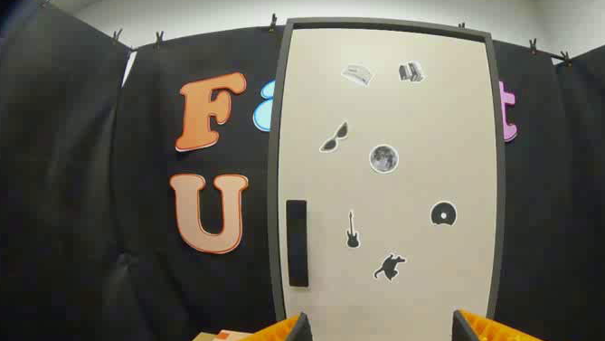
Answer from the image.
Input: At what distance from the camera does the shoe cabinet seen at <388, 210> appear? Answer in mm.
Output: The camera is 446mm from the shoe cabinet seen at <388, 210>.
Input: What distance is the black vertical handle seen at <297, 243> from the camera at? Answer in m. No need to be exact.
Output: About 0.44m.
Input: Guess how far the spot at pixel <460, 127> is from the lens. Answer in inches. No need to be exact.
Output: 17in or so.
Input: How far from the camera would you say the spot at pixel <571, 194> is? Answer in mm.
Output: 764mm, roughly.
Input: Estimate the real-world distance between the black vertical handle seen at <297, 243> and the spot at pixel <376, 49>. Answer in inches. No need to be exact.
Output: ~16in
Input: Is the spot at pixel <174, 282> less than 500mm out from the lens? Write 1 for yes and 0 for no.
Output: 0
